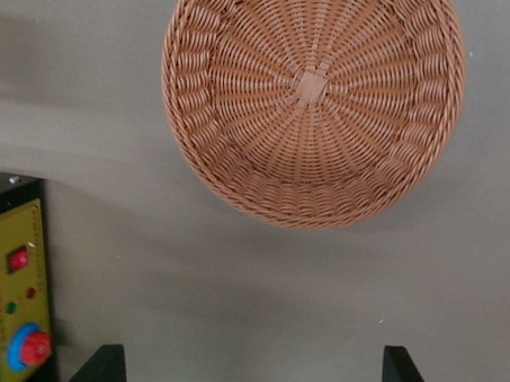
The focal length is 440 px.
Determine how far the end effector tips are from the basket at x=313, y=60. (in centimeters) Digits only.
36.2

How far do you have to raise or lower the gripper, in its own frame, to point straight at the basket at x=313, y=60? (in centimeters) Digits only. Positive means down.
-16.0

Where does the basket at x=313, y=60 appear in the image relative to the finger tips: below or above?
above

